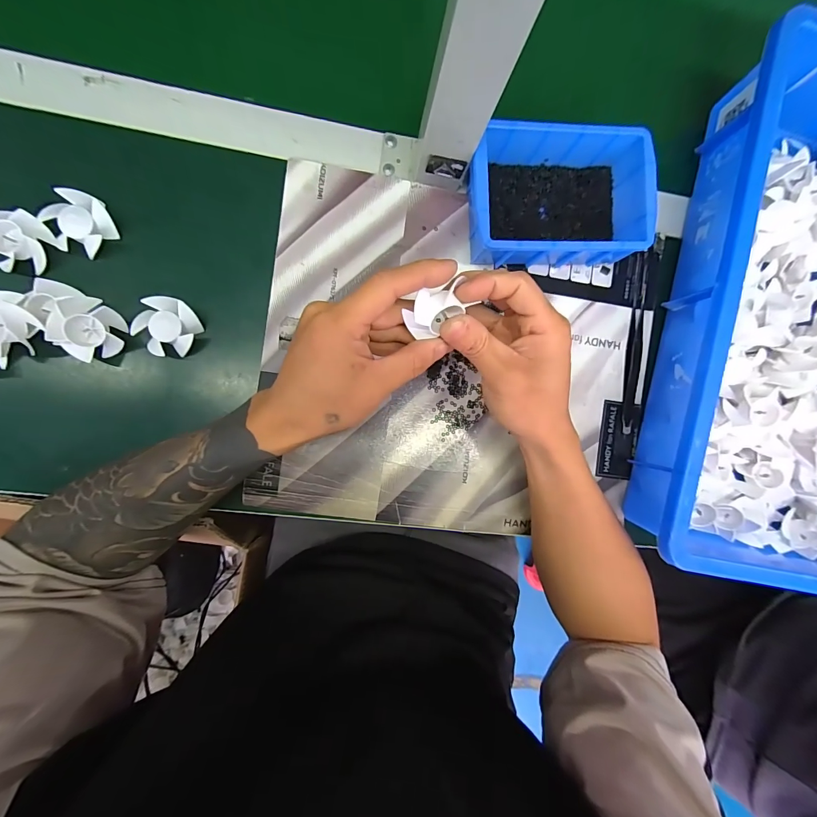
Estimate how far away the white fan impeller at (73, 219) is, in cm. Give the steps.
Edges: (53, 191), (119, 232)
Actual span: about 6.0 cm
Span in the image = sqrt((119 - 53)^2 + (232 - 191)^2) = 78 px
Focal length: about 370 px
Depth = focal length * actual span / span in the image = 370 * 6.0 / 78 = 28.5 cm
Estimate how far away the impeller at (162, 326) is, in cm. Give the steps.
Edges: (129, 329), (204, 329)
Actual span: about 6.0 cm
Span in the image = 204 - 129 = 75 px
Depth = focal length * actual span / span in the image = 370 * 6.0 / 75 = 29.6 cm
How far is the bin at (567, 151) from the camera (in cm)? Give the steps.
Edges: (468, 193), (657, 193)
Actual span: about 15.8 cm
Span in the image = 657 - 468 = 189 px
Depth = focal length * actual span / span in the image = 370 * 15.8 / 189 = 30.9 cm
